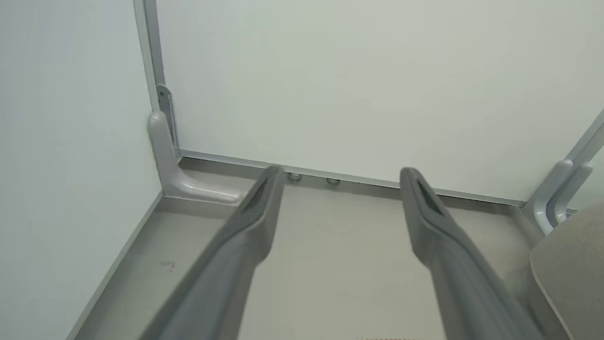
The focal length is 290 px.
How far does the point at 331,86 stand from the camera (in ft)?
1.946

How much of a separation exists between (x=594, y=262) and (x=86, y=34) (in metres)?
0.794

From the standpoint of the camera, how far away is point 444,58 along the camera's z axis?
21.07 inches

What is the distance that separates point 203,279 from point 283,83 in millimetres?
567

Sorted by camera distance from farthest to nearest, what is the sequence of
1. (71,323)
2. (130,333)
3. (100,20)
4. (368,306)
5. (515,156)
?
(515,156) > (368,306) > (130,333) > (71,323) > (100,20)

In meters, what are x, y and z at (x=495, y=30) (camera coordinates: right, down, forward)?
(0.366, -0.266, 0.493)

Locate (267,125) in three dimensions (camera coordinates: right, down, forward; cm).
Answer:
(-7.6, -10.4, 66.7)

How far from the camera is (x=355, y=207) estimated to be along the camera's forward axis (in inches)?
30.55

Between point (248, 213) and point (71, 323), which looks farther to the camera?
point (71, 323)

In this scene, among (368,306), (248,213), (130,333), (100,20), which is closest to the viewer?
(248,213)

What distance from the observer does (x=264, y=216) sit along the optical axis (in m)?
0.088

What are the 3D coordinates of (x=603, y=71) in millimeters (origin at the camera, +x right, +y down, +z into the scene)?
(641, -210, 518)

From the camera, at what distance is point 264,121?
66.1cm

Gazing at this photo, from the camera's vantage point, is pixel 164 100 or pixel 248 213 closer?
pixel 248 213

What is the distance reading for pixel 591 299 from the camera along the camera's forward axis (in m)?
0.409

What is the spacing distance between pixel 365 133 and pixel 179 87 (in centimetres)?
41.5

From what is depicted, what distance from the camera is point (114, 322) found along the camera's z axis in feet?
1.666

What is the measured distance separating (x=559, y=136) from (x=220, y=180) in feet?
2.821

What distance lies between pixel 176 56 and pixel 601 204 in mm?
835

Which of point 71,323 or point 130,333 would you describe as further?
point 130,333

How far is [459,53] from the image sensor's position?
0.527 meters

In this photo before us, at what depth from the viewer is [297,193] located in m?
0.793

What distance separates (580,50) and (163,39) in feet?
2.705
